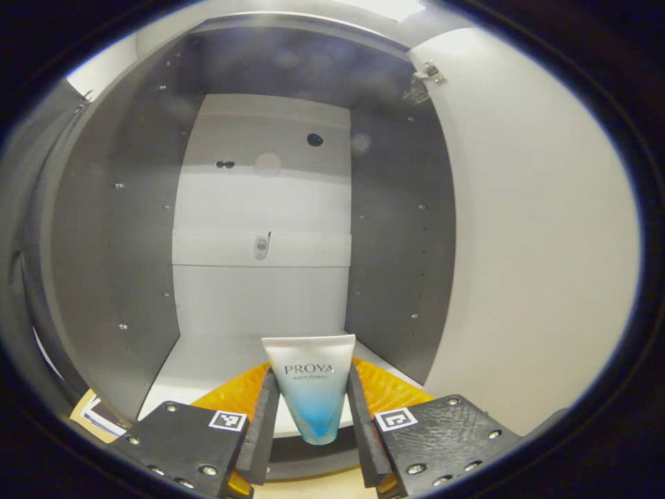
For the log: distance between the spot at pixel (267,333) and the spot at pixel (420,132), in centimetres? 55.4 centimetres
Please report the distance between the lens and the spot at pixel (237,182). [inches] 17.1 inches
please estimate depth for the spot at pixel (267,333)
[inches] 18.4 inches
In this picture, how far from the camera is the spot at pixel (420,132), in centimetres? 29.1 centimetres
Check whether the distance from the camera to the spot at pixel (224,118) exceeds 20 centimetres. yes
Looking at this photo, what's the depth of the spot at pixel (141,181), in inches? 8.0 inches
